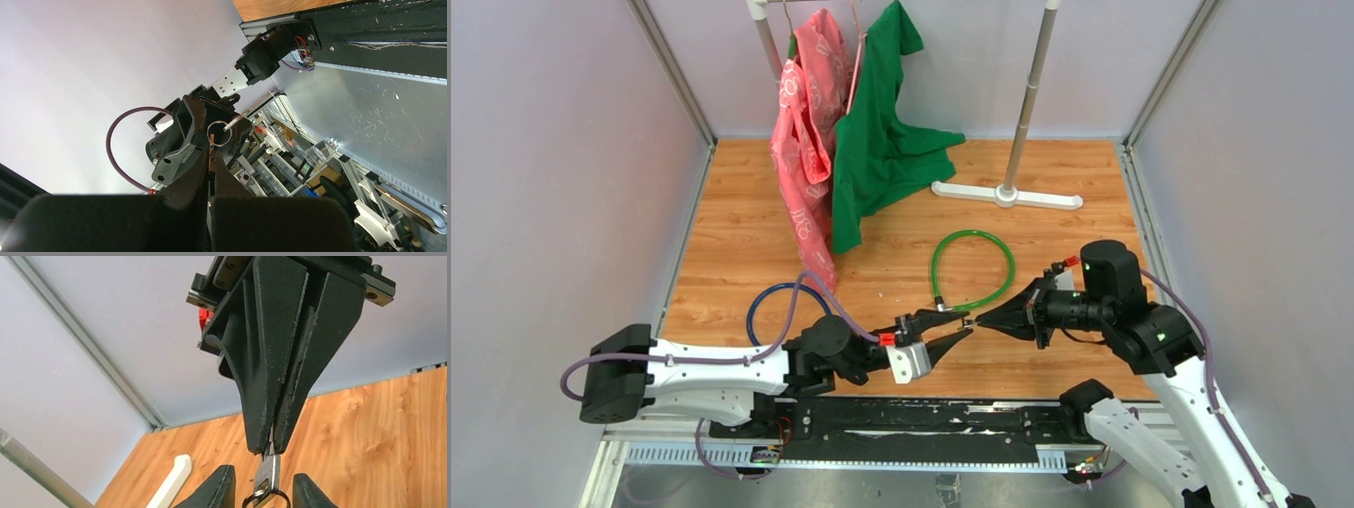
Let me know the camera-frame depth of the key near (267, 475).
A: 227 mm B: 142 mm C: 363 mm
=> B
